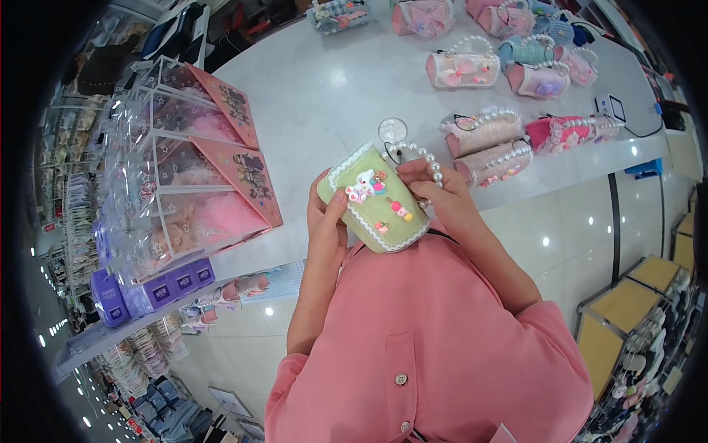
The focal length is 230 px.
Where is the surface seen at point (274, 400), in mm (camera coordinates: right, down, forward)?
(-117, 207, 212)

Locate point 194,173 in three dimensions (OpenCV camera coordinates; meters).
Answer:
(-0.291, -0.106, 0.287)

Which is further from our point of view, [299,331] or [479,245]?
[299,331]

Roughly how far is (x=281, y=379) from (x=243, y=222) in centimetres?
29.0

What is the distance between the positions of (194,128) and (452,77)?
50.9 cm

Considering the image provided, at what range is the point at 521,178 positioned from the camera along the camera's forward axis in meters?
0.43

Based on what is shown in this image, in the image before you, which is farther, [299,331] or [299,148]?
[299,148]

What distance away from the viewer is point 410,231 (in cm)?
31.1

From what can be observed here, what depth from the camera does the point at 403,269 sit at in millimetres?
299

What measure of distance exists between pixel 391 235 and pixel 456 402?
0.23 meters

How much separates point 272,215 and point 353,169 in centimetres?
28.0

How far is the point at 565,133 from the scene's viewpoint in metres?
0.28

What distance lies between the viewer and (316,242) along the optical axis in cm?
30.9

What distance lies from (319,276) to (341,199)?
0.407ft

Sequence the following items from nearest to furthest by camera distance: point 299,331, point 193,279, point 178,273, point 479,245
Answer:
point 479,245 → point 299,331 → point 178,273 → point 193,279

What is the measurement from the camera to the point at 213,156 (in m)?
0.31

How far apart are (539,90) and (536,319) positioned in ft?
1.60

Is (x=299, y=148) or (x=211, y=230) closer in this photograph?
(x=211, y=230)

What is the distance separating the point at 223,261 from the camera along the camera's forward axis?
0.58 metres

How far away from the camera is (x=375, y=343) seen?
0.21 m

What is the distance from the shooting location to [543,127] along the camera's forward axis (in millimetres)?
327

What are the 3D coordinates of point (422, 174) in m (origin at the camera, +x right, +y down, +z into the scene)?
(0.080, -0.089, 0.312)

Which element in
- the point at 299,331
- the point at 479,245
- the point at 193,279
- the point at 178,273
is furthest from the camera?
the point at 193,279
